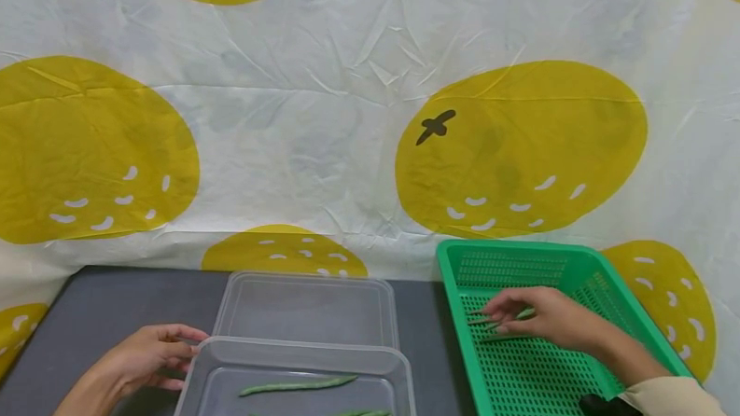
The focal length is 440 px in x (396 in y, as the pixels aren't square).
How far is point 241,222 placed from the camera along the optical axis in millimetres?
702

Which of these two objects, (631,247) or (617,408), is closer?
(617,408)

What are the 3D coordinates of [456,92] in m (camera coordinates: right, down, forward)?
(0.107, -0.163, 0.579)

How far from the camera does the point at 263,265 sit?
0.768 metres

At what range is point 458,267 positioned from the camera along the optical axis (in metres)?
0.765

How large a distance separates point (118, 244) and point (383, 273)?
0.459 m

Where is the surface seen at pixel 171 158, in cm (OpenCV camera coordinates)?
(-29.1, -8.1, 60.9)

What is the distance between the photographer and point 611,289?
28.49 inches

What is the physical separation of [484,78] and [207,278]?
569 millimetres

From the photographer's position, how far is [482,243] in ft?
2.452

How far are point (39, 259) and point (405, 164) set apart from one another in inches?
22.84

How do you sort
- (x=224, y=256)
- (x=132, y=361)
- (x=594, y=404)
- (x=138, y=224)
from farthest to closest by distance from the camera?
(x=224, y=256)
(x=138, y=224)
(x=594, y=404)
(x=132, y=361)

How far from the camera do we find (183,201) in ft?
2.169

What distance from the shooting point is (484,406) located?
0.519m

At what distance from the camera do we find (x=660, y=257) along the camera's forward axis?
30.58 inches

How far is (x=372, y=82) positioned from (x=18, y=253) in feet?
1.846

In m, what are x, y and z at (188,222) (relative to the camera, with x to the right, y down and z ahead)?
(-0.300, 0.028, 0.691)

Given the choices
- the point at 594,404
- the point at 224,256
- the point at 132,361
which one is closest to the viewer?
the point at 132,361

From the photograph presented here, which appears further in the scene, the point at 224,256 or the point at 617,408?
the point at 224,256

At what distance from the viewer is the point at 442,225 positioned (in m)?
0.744

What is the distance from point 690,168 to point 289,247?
59.1 centimetres

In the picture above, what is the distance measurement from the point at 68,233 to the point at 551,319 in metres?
0.707
